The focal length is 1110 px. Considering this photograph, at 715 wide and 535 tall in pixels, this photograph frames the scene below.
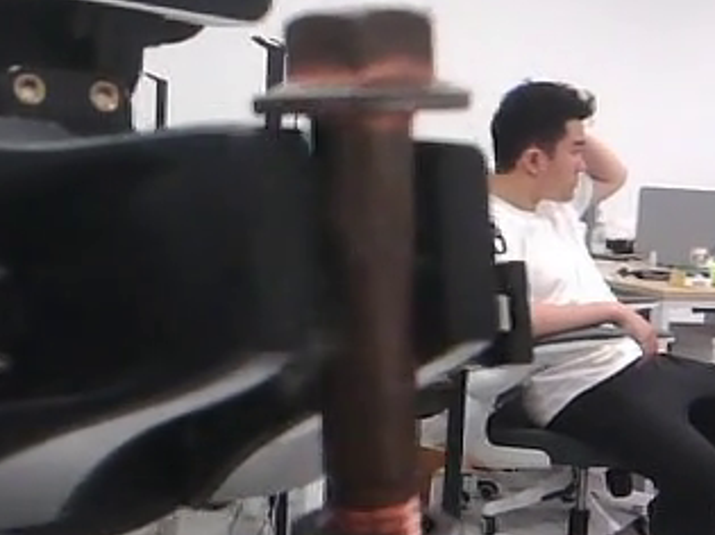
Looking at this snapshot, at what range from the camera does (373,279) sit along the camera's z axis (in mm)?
99

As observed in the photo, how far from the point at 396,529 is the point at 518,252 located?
86.53 inches

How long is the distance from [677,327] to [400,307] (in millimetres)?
3495

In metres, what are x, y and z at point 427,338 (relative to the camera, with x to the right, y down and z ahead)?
(0.007, 0.007, 0.104)

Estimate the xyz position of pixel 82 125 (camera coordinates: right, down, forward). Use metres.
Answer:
(-0.045, -0.023, 0.186)

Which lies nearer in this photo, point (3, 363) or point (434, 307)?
point (434, 307)

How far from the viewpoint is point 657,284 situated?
344.6 cm

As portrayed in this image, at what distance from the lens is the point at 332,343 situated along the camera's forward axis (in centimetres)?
10.0

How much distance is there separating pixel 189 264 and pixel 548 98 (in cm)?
220.9

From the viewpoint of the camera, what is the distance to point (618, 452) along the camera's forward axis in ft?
7.43

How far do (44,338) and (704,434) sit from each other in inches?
92.32

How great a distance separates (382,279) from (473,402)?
2.44 m

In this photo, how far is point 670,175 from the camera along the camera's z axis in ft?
16.56

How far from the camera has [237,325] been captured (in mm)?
92

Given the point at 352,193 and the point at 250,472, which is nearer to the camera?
the point at 352,193

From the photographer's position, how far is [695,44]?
506.5cm

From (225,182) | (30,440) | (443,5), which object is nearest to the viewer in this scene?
(225,182)

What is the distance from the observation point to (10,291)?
0.427 ft

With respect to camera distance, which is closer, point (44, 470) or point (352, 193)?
point (352, 193)

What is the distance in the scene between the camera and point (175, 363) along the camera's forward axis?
97 mm

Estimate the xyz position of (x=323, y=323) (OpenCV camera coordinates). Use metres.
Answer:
(-0.003, 0.005, 0.100)

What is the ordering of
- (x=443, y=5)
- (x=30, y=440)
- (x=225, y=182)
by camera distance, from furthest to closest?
(x=443, y=5)
(x=30, y=440)
(x=225, y=182)

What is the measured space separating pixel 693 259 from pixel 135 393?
3.69 m
